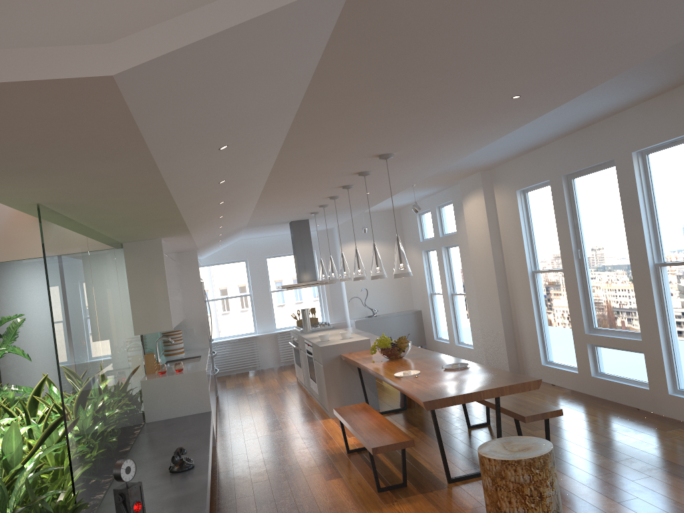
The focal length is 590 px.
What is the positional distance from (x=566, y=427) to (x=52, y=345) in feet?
17.8

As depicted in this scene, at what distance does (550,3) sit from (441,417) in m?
4.76

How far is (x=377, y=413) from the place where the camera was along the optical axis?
5.16 m

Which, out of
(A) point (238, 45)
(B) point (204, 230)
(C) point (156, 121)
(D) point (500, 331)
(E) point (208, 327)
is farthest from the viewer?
(E) point (208, 327)

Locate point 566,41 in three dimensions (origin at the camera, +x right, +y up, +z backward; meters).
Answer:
(1.01, 0.96, -2.65)

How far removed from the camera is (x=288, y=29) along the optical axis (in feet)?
6.38

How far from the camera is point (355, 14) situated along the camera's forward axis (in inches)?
81.3

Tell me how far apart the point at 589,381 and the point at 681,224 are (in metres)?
2.08

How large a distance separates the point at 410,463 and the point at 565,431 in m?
1.42

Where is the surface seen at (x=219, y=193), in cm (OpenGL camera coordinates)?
(-95, 49, -457)

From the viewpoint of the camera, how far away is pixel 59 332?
11.3 ft

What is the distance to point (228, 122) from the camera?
2.70m

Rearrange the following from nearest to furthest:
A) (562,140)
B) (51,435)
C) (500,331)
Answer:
(51,435)
(562,140)
(500,331)

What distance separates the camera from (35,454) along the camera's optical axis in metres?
4.04

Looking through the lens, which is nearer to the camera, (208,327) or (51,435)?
(51,435)

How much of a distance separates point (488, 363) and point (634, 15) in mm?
6423

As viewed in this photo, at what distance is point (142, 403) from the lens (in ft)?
20.3

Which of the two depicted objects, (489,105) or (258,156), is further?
(258,156)

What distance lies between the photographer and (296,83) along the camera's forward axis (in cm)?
264

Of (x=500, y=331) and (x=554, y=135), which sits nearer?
(x=554, y=135)

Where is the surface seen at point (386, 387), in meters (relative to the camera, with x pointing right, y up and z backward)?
(0.61, -1.79, -8.13)

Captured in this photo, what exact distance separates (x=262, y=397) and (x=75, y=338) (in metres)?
5.11

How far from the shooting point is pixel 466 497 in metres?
4.04
